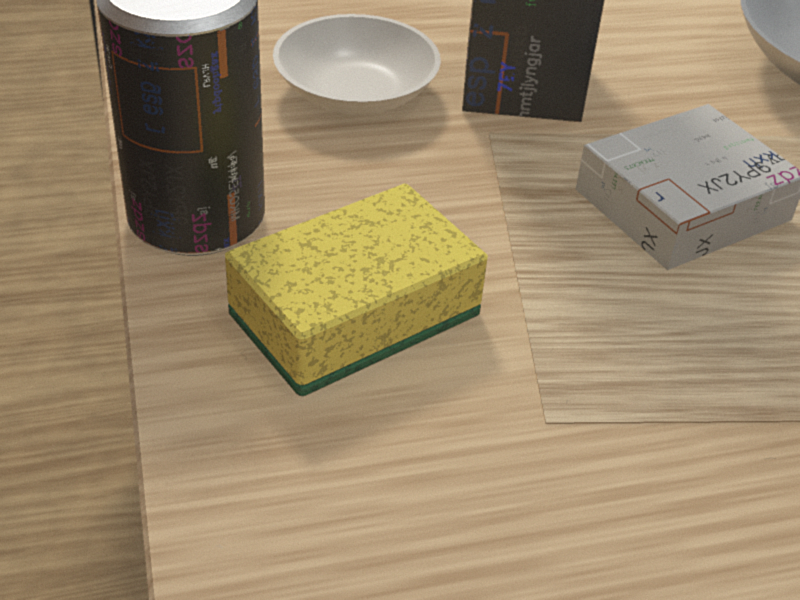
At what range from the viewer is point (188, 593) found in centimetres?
40.1

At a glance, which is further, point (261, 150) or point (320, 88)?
point (320, 88)

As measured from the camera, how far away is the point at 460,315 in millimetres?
505

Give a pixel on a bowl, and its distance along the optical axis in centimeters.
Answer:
[356, 62], 66.0 centimeters

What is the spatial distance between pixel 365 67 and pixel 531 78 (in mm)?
100

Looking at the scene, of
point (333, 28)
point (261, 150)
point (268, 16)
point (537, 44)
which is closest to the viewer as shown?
point (261, 150)

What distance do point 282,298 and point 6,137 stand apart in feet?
4.778

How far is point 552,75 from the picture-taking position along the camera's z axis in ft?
2.017

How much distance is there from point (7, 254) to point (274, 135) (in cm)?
108.1

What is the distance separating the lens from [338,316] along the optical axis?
45.7 centimetres

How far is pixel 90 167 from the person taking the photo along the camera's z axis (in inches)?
68.35

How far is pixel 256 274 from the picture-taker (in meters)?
0.473

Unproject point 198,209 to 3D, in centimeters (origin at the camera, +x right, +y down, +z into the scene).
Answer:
(-9.0, -4.0, 51.1)

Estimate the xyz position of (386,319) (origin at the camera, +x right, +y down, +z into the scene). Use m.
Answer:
(-0.006, 0.008, 0.473)

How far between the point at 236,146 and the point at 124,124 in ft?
0.158

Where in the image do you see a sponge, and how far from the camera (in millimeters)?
[354,286], 470 millimeters

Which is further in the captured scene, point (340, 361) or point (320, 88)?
point (320, 88)

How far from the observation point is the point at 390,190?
52.0 cm

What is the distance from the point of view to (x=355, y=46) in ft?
2.173
